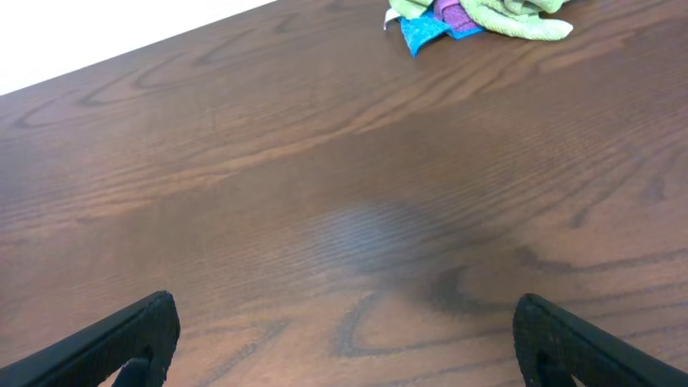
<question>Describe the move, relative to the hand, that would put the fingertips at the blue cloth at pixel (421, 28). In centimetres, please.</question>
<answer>right 10 / up 8 / forward 42</answer>
